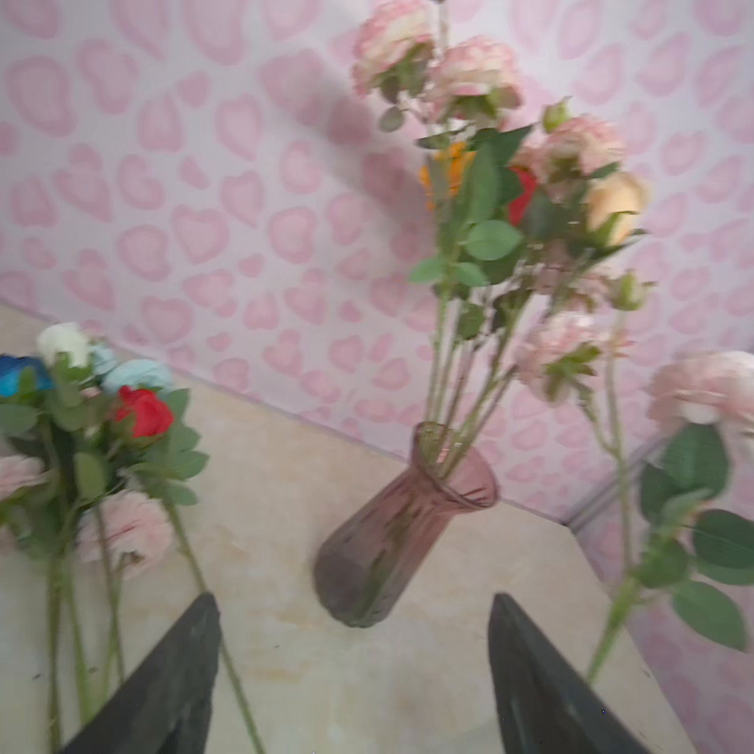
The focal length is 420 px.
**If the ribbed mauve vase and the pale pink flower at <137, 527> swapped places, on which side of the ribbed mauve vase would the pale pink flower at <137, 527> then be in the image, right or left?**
right

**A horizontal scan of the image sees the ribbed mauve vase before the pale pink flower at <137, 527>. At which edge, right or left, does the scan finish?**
left

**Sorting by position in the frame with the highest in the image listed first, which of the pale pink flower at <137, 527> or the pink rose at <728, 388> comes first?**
the pink rose

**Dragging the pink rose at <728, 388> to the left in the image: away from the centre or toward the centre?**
toward the centre

